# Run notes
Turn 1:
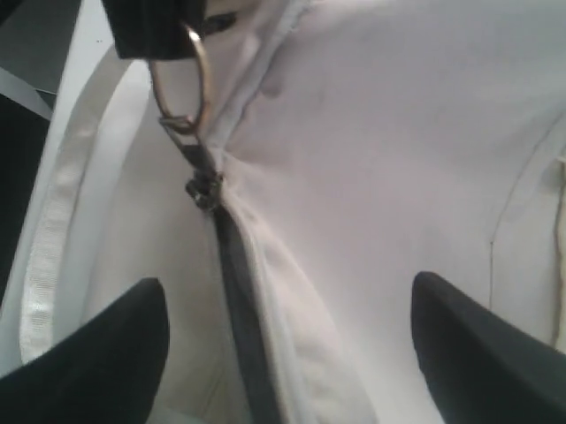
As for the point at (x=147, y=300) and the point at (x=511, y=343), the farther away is the point at (x=147, y=300).
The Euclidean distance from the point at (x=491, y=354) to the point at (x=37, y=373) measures 7.9 cm.
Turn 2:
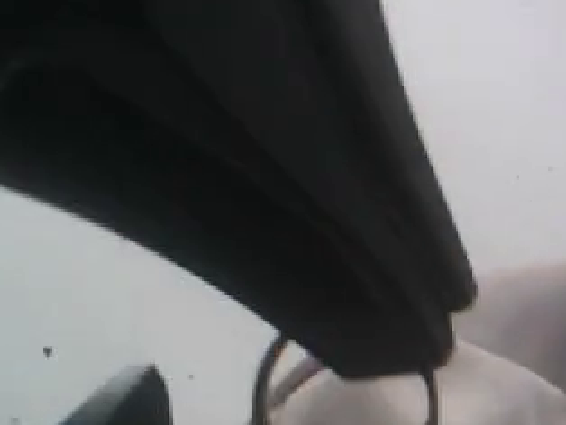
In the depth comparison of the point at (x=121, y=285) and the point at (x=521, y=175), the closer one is the point at (x=121, y=285).
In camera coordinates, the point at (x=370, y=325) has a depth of 12.0 cm.
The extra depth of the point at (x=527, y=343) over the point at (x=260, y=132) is 17.9 cm.
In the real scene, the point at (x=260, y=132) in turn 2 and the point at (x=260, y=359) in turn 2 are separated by 32.4 cm, point to point.
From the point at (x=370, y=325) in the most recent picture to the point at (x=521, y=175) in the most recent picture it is 43.6 cm.
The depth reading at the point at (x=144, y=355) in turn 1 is 10.3 cm.
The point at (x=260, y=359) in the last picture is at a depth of 41.4 cm.
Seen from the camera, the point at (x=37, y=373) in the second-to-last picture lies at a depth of 7.6 cm.
